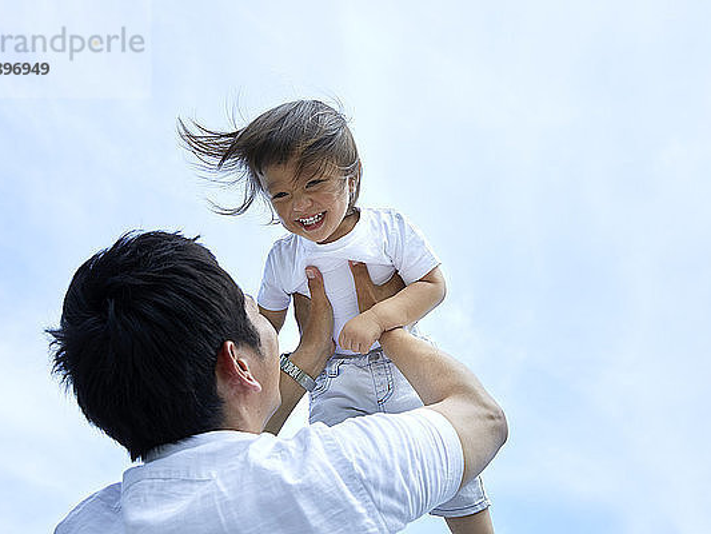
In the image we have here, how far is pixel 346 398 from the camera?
4.56ft

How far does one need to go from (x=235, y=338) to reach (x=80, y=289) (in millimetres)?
174

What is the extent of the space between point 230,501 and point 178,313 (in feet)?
0.66

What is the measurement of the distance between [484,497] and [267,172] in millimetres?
644

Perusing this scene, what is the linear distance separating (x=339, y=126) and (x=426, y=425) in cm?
70

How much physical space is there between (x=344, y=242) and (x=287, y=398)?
0.29m

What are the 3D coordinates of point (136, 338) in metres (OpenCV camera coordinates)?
(-0.22, 0.07, 0.82)

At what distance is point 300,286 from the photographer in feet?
4.74

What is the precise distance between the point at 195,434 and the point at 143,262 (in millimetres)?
191

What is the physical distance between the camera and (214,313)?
855mm

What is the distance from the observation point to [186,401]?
0.84 m

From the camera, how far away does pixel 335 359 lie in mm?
1419

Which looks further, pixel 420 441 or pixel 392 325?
pixel 392 325

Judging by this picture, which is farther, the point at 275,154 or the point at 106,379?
the point at 275,154

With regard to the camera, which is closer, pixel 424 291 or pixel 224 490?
pixel 224 490

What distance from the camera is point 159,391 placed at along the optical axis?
0.83m

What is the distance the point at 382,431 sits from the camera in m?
0.80

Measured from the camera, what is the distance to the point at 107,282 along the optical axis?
0.84m

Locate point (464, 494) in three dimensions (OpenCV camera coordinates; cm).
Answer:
(18, 37, 129)

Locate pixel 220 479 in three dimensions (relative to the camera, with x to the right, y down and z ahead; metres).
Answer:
(-0.13, 0.21, 0.77)

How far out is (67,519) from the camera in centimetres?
85
